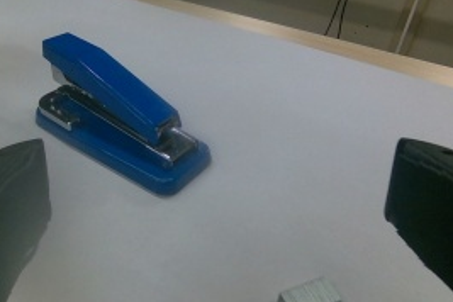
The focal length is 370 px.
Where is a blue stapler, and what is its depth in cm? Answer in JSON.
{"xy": [104, 112], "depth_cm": 24.6}
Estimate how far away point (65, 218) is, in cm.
20.2
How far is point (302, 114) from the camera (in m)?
0.289
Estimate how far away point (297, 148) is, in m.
0.255
